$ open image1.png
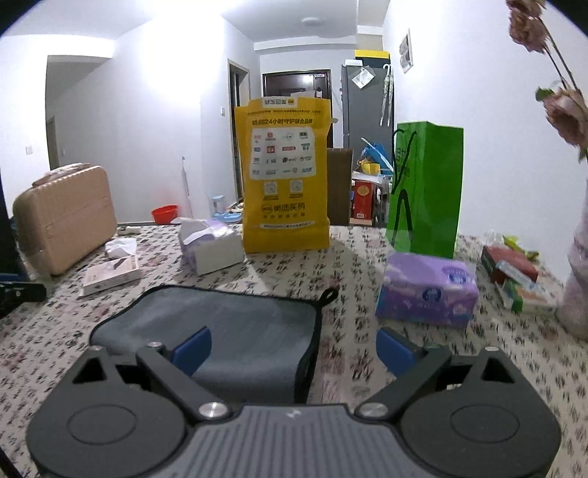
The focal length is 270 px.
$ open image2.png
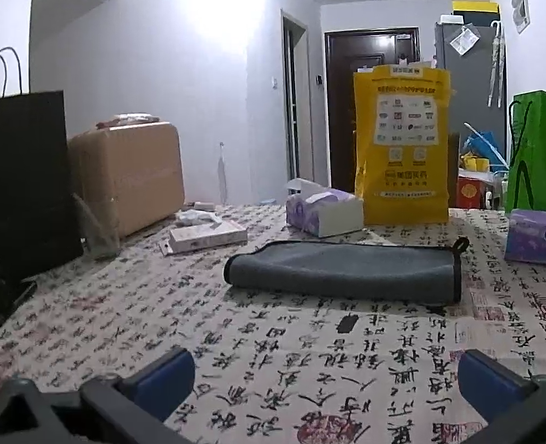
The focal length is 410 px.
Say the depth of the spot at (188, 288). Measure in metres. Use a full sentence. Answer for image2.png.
Relative to the camera, the spot at (188, 288) sits at a depth of 0.53 metres.
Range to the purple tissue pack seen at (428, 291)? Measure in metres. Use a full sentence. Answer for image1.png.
The purple tissue pack seen at (428, 291) is at a depth of 0.31 metres.
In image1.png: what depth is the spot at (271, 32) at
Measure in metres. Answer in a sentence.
The distance from the camera to the spot at (271, 32) comes out to 2.96 metres.
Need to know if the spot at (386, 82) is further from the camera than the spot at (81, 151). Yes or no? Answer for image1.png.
No.
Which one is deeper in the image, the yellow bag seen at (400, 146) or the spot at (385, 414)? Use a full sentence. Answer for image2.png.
Between the spot at (385, 414) and the yellow bag seen at (400, 146), the object deeper in the scene is the yellow bag seen at (400, 146).
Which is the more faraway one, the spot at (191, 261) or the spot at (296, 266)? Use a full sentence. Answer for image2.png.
Of the spot at (191, 261) and the spot at (296, 266), the more remote from the camera is the spot at (191, 261).
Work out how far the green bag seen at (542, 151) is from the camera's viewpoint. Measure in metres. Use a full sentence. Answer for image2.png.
The estimated depth of the green bag seen at (542, 151) from the camera is 0.59 metres.
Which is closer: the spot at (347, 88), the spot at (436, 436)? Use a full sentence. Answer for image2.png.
Weighing the spot at (347, 88) against the spot at (436, 436) for camera distance, the nearer is the spot at (436, 436).
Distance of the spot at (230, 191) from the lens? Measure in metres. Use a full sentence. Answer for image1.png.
Along the camera's viewing axis, the spot at (230, 191) is 3.40 metres out.
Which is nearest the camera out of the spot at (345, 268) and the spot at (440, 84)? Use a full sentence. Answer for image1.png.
Weighing the spot at (345, 268) against the spot at (440, 84) for camera distance, the nearer is the spot at (345, 268).
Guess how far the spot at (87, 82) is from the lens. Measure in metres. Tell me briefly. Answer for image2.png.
The spot at (87, 82) is at a depth of 3.57 metres.
